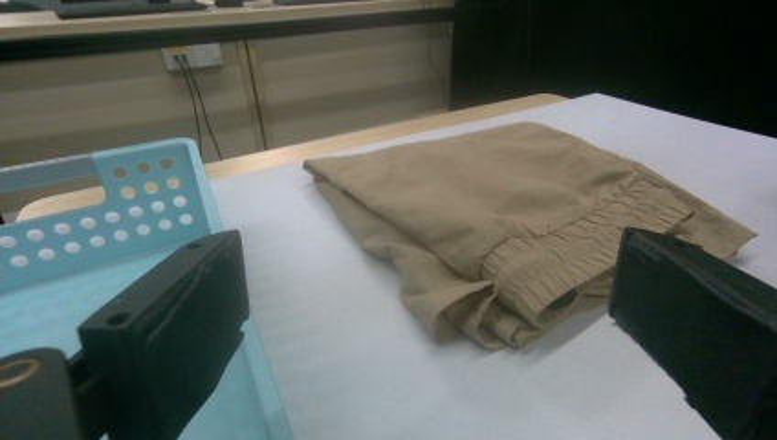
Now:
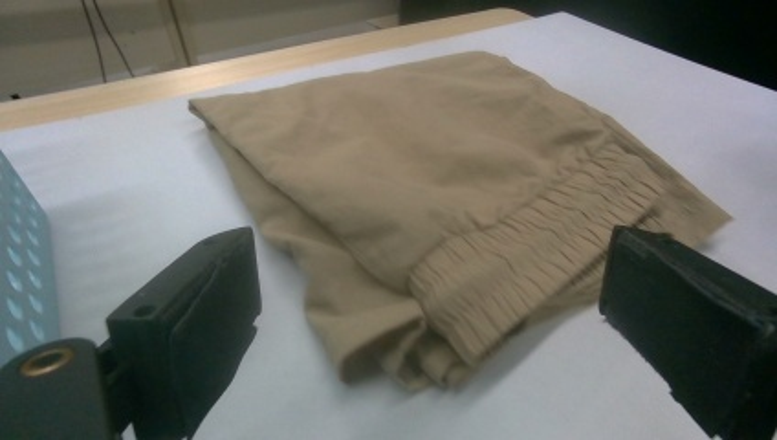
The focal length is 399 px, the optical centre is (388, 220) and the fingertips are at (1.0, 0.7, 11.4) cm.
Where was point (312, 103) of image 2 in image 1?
[395, 161]
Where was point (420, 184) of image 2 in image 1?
[484, 211]
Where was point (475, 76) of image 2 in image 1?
[523, 139]
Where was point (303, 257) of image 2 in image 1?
[400, 257]
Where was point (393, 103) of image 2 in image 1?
[457, 159]
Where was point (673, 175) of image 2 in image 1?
[699, 203]
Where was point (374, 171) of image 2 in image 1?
[449, 200]
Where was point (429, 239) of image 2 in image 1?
[496, 237]
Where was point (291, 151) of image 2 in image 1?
[384, 190]
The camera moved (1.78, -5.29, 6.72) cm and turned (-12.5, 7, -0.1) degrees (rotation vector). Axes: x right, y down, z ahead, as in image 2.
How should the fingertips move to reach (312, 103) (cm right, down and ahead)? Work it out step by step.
In image 1: (395, 161)
Lens distortion: small
With the camera's turn undone = (395, 161) rotated by (12.5, -7, 0.1) degrees = (345, 67)
Shift in y = 67 - 103 = -36 px
Pixels from centre = 67 - 220 = -153 px
Depth = (focal length * move down - pixels from centre * move ahead) / shift = (399 * (-5.29) - (-153) * 6.72) / (-36) = (-2110.71 - (-1028.16)) / (-36) = -1082.55 / (-36) = 30.1 cm
Right of the camera = (x - centre x) * depth / focal length = (312 - 388) * 30.1 / 399 = -5.7 cm
Down from the camera = (y - centre y) * depth / focal length = (103 - 220) * 30.1 / 399 = -8.8 cm
Offset = (right, down, depth) - fingertips = (-5.7, -8.8, 30.1) - (1.0, 0.7, 11.4) = (-6.7, -9.5, 18.7) cm
Between the fingers? no
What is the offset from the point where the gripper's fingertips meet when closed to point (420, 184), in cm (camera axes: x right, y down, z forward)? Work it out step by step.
In image 1: (484, 211)
Lens distortion: small
With the camera's turn undone = (484, 211) rotated by (12.5, -7, 0.1) degrees = (436, 123)
Shift in y = 123 - 184 = -61 px
Pixels from centre = 123 - 220 = -97 px
Depth = (focal length * move down - pixels from centre * move ahead) / shift = (399 * (-5.29) - (-97) * 6.72) / (-61) = (-2110.71 - (-651.84)) / (-61) = -1458.87 / (-61) = 23.9 cm
Right of the camera = (x - centre x) * depth / focal length = (420 - 388) * 23.9 / 399 = 1.9 cm
Down from the camera = (y - centre y) * depth / focal length = (184 - 220) * 23.9 / 399 = -2.2 cm
Offset = (right, down, depth) - fingertips = (1.9, -2.2, 23.9) - (1.0, 0.7, 11.4) = (0.9, -2.9, 12.5) cm
Between the fingers? no
